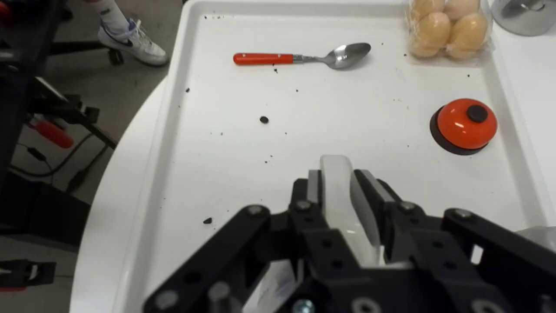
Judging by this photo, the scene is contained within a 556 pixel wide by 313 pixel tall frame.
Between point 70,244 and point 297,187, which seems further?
point 70,244

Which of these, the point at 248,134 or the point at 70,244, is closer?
the point at 248,134

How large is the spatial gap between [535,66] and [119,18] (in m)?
1.374

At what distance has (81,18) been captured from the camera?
160.4 centimetres

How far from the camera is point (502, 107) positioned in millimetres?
415

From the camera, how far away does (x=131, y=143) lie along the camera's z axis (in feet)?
1.368

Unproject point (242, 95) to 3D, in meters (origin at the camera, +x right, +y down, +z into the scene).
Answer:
(-0.048, -0.085, 0.441)

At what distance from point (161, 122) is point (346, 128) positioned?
237 millimetres

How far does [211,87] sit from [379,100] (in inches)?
9.17

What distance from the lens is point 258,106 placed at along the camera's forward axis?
0.434 metres

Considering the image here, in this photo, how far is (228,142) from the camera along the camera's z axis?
411 mm

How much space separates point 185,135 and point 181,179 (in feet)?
0.203

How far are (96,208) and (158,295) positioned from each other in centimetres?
35.4

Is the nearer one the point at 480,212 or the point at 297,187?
the point at 297,187

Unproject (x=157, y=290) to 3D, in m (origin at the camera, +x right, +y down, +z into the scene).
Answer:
(-0.031, 0.035, 0.083)

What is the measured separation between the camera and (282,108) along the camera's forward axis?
1.417 feet

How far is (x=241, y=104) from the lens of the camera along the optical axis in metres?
0.435

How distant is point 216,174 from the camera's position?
0.392m

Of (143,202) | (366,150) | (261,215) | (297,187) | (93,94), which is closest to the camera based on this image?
(261,215)

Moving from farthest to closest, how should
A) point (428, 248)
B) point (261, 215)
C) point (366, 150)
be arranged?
point (366, 150) > point (261, 215) > point (428, 248)

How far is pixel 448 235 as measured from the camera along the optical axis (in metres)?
0.103

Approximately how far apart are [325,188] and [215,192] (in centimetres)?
24.9

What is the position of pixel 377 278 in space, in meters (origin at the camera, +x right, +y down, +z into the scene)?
(0.028, 0.034, 0.091)
